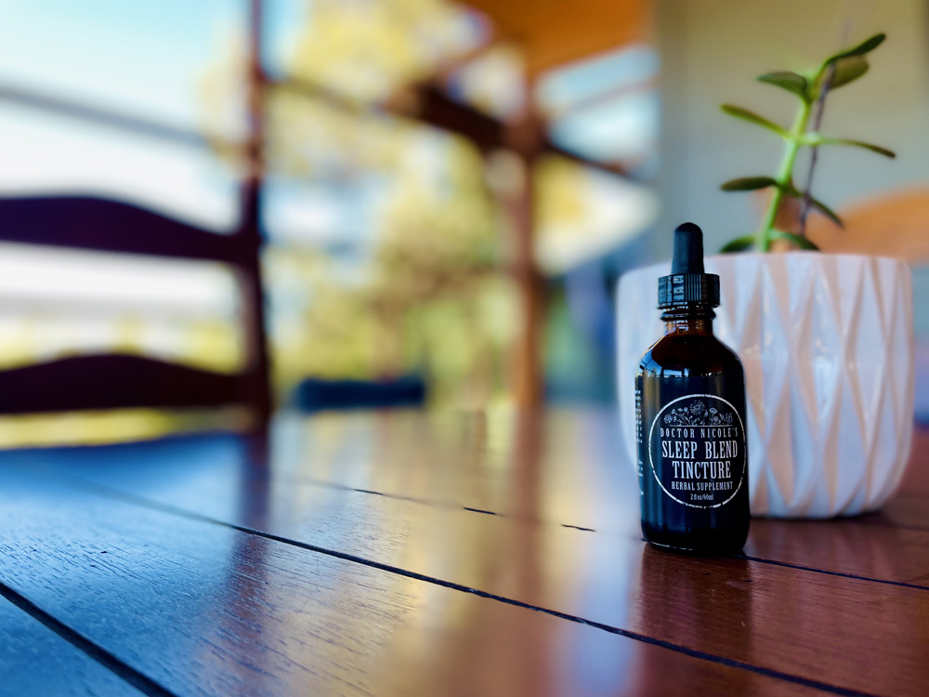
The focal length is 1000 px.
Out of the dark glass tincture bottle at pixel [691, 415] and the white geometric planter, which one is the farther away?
the white geometric planter
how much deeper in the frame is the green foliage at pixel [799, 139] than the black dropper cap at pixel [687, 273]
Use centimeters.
6.8 cm
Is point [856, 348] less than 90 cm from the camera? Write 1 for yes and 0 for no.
1
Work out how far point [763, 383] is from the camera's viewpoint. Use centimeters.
42.3 cm
